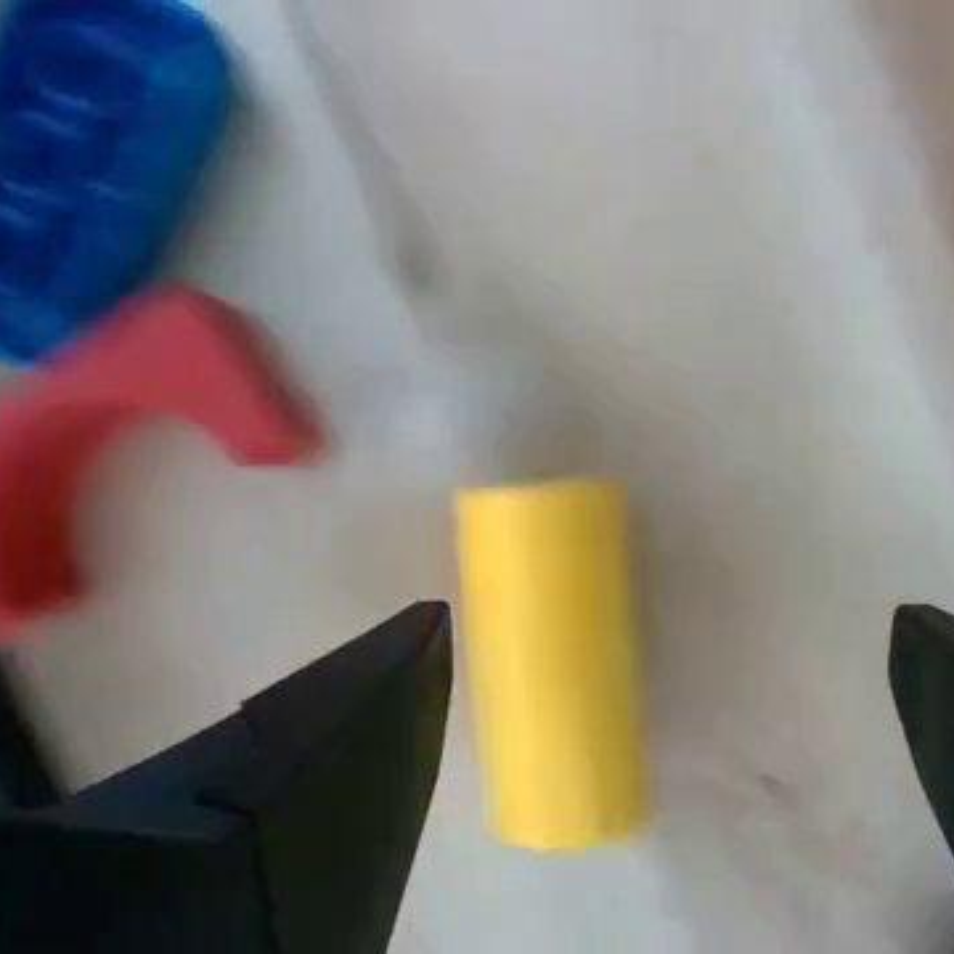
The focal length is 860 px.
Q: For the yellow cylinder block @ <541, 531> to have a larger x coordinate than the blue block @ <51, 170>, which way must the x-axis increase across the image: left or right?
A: Right.
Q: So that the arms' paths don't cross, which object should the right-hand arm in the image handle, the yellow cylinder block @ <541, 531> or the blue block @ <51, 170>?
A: The yellow cylinder block.
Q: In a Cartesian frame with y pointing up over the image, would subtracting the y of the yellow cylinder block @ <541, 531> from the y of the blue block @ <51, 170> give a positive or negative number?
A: Positive.
